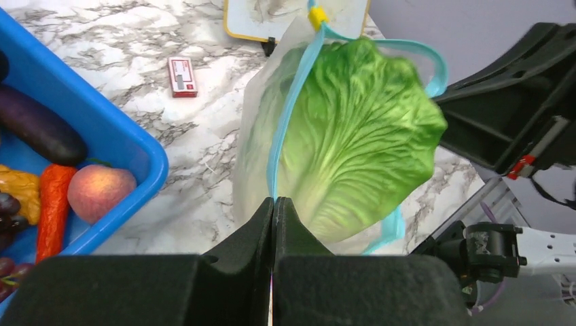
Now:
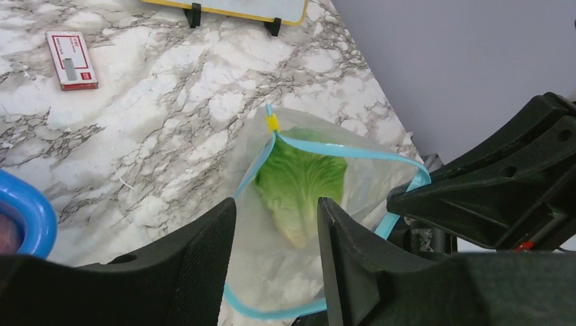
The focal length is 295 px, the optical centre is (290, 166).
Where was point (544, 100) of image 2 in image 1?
moved
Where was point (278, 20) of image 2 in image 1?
hidden
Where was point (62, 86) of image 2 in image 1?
[174, 93]
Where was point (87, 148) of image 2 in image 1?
[184, 138]
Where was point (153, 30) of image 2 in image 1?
[238, 58]
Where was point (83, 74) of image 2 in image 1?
[188, 85]
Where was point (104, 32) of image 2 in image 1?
[204, 59]
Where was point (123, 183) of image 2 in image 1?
[207, 167]
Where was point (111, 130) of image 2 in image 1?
[202, 127]
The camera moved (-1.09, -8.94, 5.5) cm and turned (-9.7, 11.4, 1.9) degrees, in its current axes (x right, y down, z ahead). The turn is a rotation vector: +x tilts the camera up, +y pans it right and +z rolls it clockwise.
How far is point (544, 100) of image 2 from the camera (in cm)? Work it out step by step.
In image 1: it moved, so can't triangulate
Depth by eye ≈ 18.6 cm
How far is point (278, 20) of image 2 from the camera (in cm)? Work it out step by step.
In image 1: hidden, so can't triangulate
Depth by eye ≈ 52.3 cm
